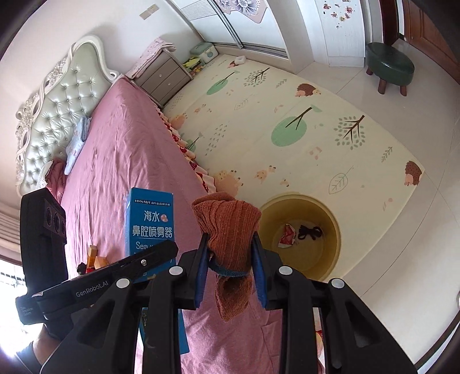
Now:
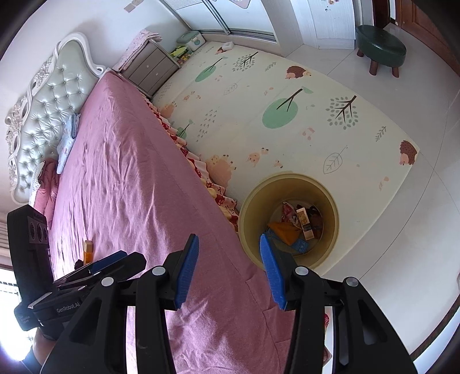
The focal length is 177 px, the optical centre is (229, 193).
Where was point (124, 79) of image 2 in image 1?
[136, 87]
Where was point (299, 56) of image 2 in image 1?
[309, 74]
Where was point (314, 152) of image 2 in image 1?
[321, 171]
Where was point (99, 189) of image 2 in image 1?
[108, 197]
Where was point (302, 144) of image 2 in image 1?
[309, 163]
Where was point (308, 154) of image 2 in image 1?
[315, 173]
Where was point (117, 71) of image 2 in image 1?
[130, 78]
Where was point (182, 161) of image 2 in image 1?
[191, 175]
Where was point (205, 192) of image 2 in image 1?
hidden
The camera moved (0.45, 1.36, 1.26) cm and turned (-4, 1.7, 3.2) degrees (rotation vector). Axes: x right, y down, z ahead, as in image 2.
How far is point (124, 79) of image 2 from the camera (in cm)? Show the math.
Same point in image 1: (136, 87)
Lens distortion: too large to triangulate
Depth ≈ 104.5 cm
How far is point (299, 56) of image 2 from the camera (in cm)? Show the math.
Same point in image 1: (309, 74)
Lens distortion: too large to triangulate
Depth ≈ 83.6 cm
